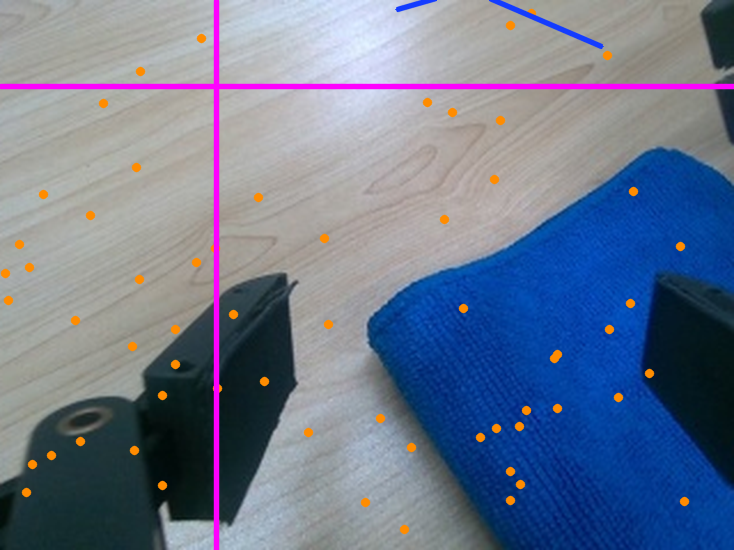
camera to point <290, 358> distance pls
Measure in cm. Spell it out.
Ten centimetres.
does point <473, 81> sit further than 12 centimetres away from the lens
Yep.
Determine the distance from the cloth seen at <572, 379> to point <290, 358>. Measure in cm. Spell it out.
Nine centimetres.
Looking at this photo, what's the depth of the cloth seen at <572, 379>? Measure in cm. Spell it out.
Fourteen centimetres.
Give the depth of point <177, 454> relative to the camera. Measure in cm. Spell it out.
Seven centimetres.
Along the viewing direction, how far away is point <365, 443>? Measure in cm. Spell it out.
Fourteen centimetres.
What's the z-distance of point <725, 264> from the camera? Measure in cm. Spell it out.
Sixteen centimetres.
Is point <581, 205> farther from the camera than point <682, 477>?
Yep.
